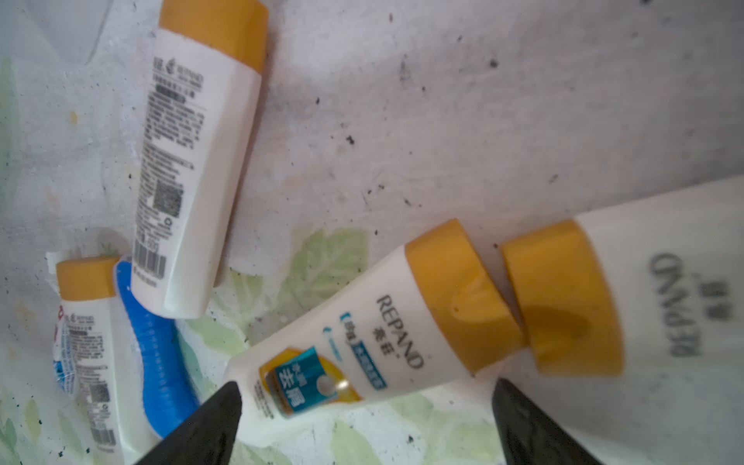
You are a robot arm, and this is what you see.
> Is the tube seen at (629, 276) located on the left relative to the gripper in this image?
no
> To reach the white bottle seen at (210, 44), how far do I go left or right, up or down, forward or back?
left by 0.051 meters, up by 0.104 meters, forward by 0.040 meters
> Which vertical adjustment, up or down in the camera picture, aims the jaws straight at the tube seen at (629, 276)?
up
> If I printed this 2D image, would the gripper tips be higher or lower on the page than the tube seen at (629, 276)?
lower
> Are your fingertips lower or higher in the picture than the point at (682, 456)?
higher
